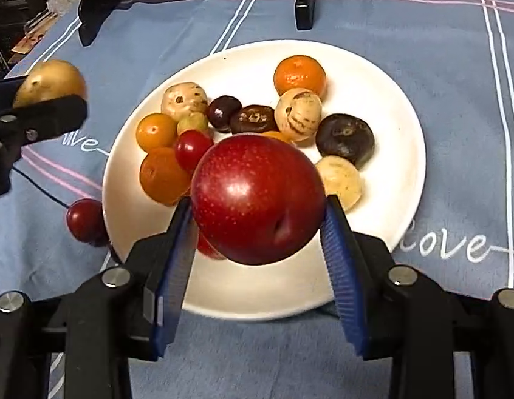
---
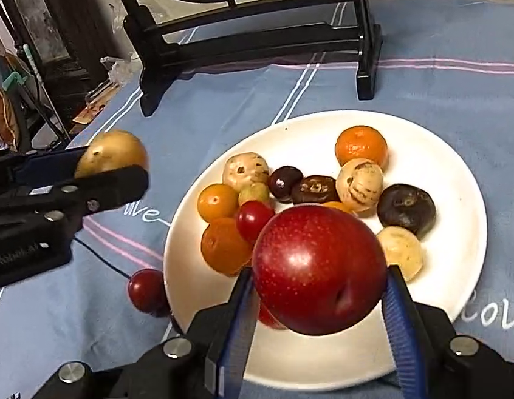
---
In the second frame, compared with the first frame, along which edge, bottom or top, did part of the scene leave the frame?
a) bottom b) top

a) bottom

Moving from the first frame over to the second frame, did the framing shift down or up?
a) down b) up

b) up

